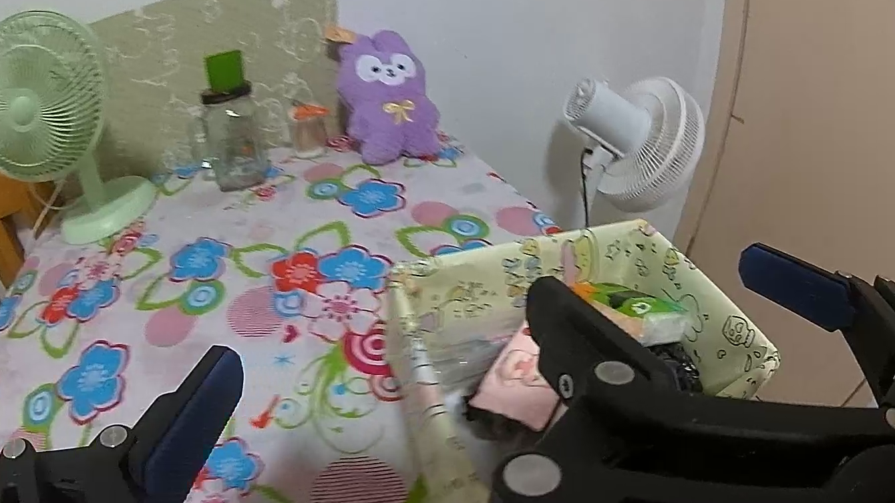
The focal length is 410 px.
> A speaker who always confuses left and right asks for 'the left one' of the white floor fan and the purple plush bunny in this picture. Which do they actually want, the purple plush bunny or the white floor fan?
the white floor fan
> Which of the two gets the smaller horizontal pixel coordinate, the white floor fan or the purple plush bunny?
the purple plush bunny
